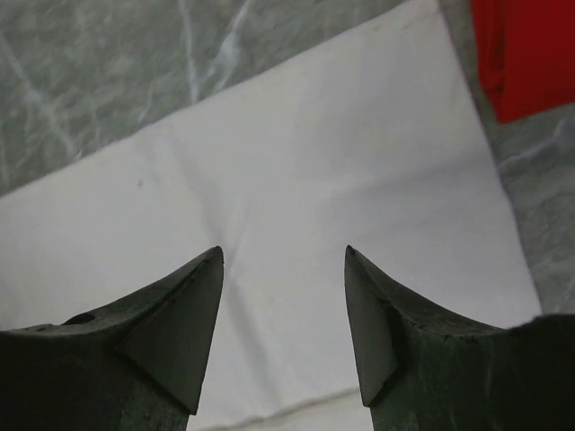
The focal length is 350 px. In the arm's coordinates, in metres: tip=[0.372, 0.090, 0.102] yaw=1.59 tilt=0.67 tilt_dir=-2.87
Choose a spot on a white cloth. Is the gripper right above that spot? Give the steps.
White cloth: pixel (354, 144)
Where the gripper would land: (315, 210)
Gap right in the picture ≈ 0.025 m
Gap up in the picture ≈ 0.043 m
Picture right, in the arm's axes = (cos(yaw), sin(yaw)) = (cos(1.59), sin(1.59)) = (-0.019, 1.000)
Picture up, in the arm's axes = (-sin(yaw), cos(yaw)) = (-1.000, -0.019)
Move = gap right · picture right + gap up · picture up = 0.025 · (-0.019, 1.000) + 0.043 · (-1.000, -0.019) = (-0.043, 0.024) m
Target = tip + move = (0.372, 0.090) + (-0.043, 0.024) = (0.329, 0.114) m
Length of the move = √((-0.043)² + 0.024²) = 0.049 m
Lined up (within 0.02 m)? 0.049 ≥ 0.02, so no
